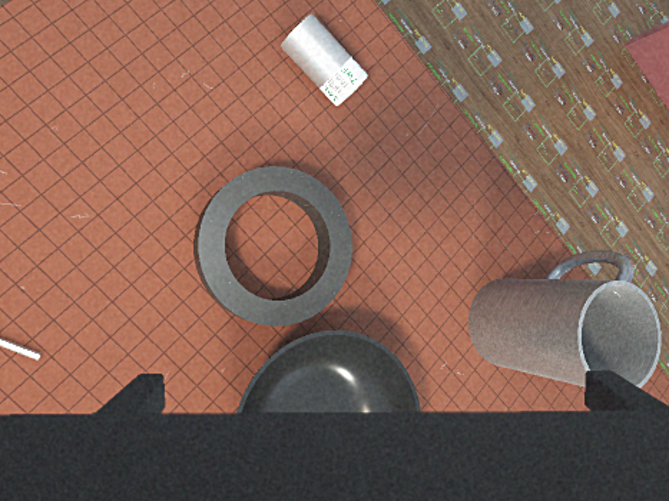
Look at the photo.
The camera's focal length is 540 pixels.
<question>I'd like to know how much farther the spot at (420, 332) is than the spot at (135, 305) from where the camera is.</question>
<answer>About 8.2 cm</answer>
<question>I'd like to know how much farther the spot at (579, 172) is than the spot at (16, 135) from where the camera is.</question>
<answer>About 127.7 cm</answer>
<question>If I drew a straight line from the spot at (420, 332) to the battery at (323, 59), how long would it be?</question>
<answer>About 22.5 cm</answer>
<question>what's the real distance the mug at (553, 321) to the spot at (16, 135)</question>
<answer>About 37.2 cm</answer>
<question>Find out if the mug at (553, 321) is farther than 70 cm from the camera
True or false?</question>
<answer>False</answer>
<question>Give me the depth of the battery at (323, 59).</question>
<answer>About 38.0 cm</answer>
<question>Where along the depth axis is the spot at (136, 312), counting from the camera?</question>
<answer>About 35.5 cm</answer>
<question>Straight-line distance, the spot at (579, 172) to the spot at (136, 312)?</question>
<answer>About 154.0 cm</answer>
